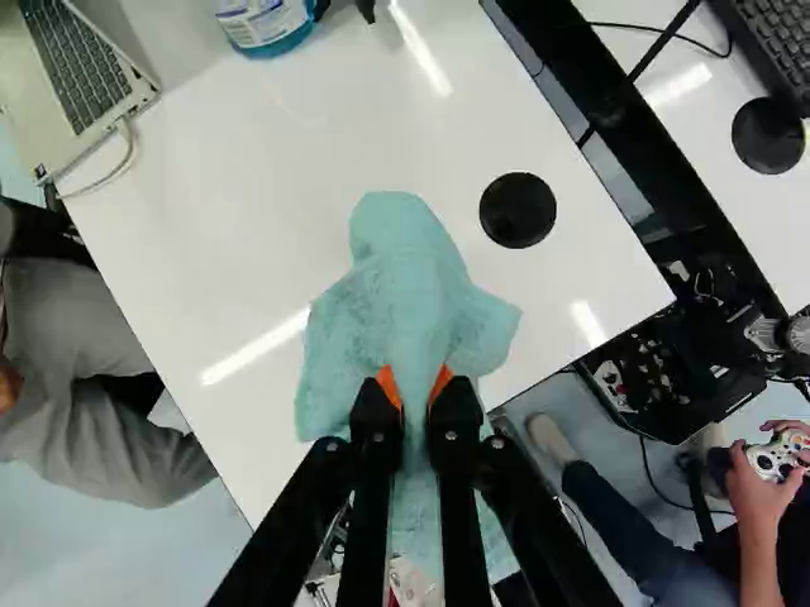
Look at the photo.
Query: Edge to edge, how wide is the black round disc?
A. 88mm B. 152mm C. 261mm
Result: A
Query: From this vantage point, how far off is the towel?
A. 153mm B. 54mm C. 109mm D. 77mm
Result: A
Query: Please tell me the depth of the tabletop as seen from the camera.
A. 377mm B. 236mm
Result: A
